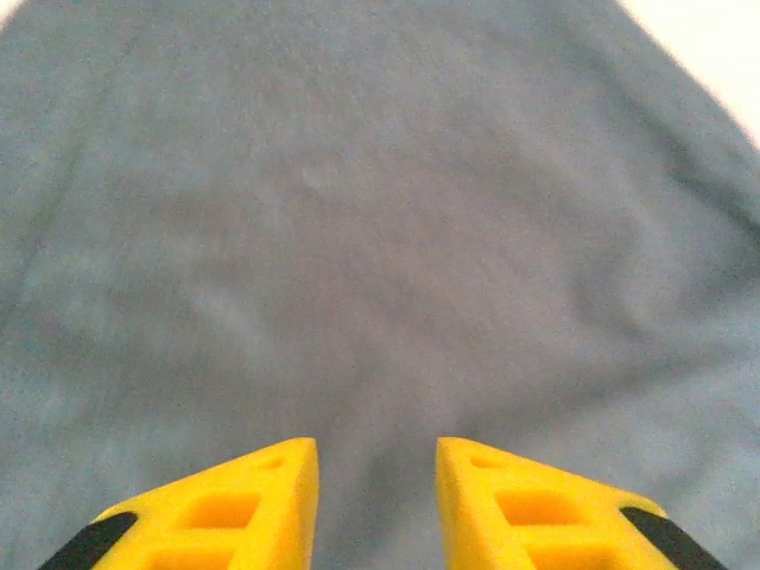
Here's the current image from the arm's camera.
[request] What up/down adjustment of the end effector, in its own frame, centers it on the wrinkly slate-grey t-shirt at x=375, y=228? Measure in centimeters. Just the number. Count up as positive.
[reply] 2.8
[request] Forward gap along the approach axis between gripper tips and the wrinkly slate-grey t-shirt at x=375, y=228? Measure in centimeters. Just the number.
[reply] 6.2
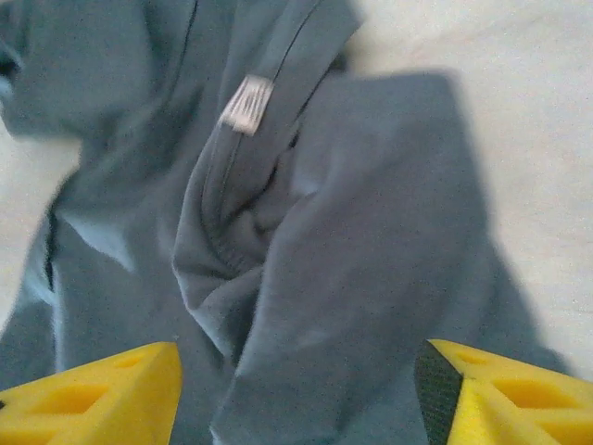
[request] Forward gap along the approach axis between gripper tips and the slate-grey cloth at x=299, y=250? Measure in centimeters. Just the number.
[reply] 6.3
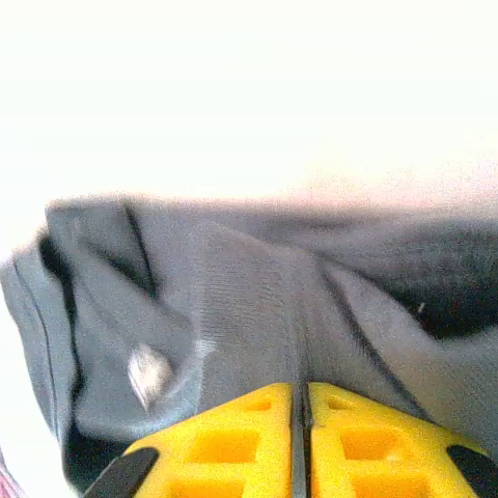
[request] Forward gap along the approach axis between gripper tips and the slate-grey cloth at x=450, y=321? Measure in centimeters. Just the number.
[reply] 1.8
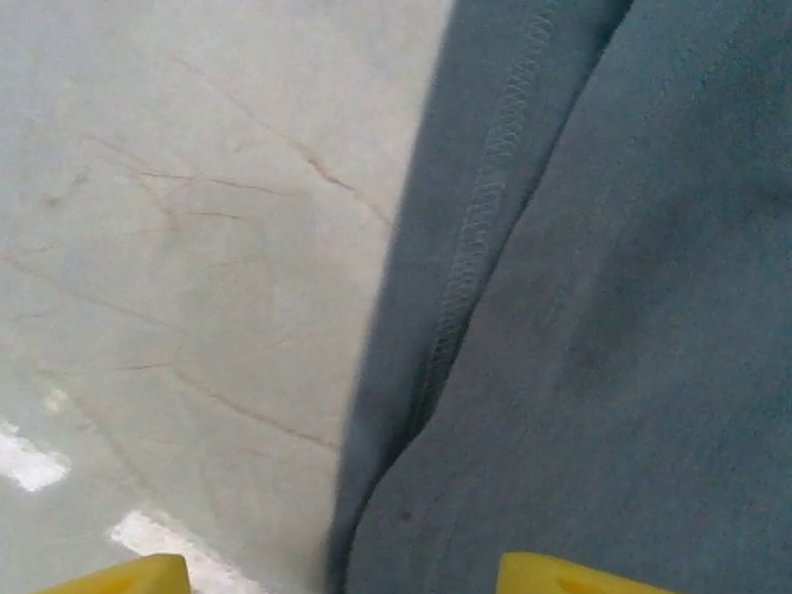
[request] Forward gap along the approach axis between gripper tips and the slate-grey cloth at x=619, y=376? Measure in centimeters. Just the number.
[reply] 6.4
